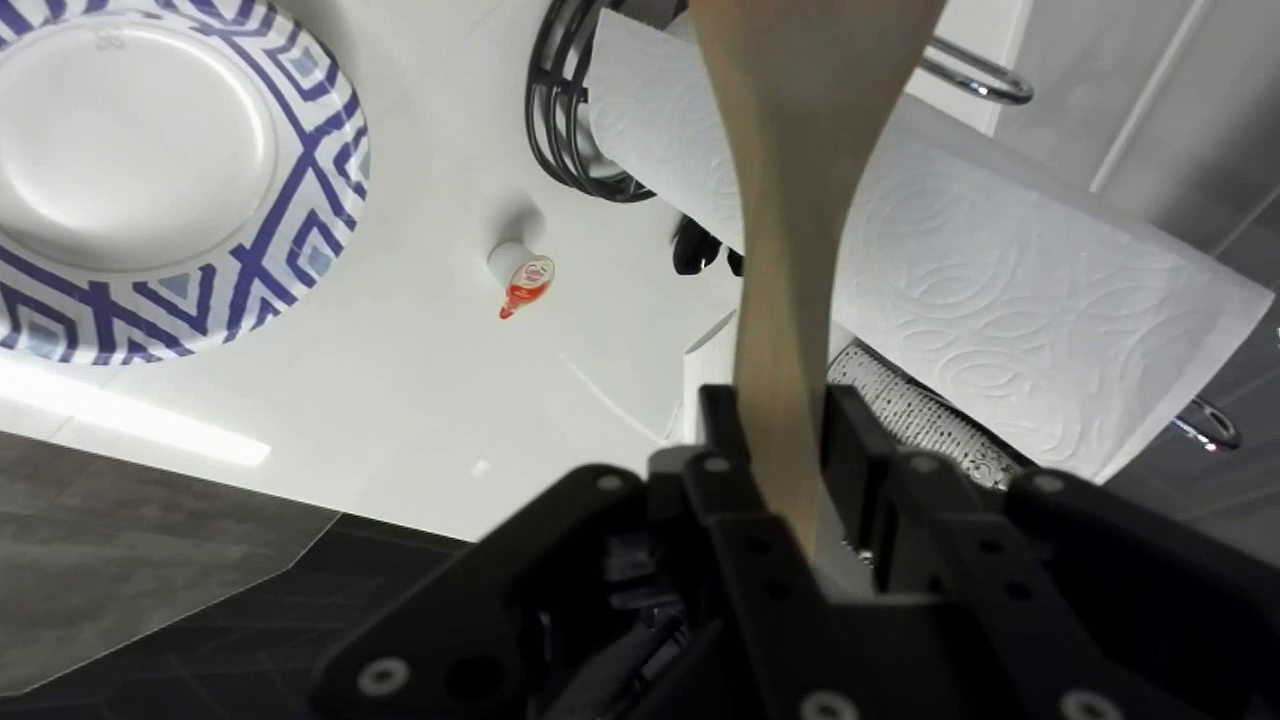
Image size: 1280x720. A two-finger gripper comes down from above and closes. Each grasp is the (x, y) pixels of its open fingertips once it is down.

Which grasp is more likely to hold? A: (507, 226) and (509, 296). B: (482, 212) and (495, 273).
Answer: A

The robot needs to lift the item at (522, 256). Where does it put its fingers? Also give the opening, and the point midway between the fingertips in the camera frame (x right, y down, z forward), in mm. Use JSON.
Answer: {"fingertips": [[465, 289], [544, 245]], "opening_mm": 60, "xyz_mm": [-87, -60, 455]}

